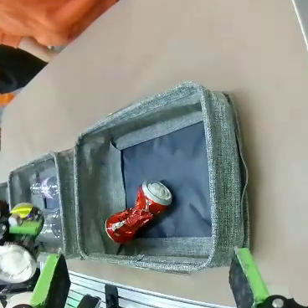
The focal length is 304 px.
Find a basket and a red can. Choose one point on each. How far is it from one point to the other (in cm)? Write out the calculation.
Basket: pixel (229, 183), depth ≈ 33.3 cm
Red can: pixel (139, 212), depth ≈ 46.5 cm
Gap across the image ≈ 11.2 cm
Depth gap = 46.5 - 33.3 = 13.2 cm
Distance = √(gap across the image² + depth gap²) = √(11.2² + 13.2²) = 17.3 cm
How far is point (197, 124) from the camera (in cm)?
42.4
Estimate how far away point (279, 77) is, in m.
0.339
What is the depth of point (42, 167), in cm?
72.2
